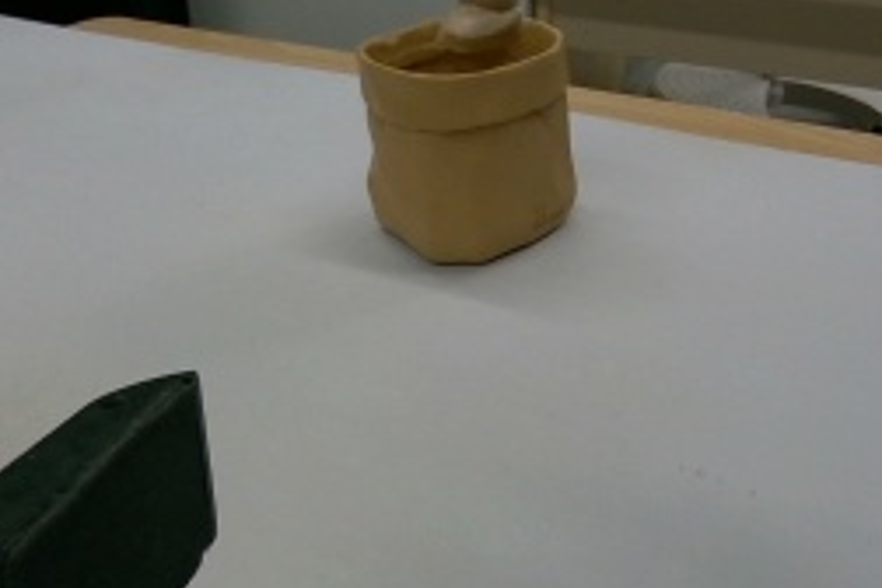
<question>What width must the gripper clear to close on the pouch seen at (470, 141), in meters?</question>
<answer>0.072 m</answer>
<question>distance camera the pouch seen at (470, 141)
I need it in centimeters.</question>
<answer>The depth is 26.3 cm.</answer>
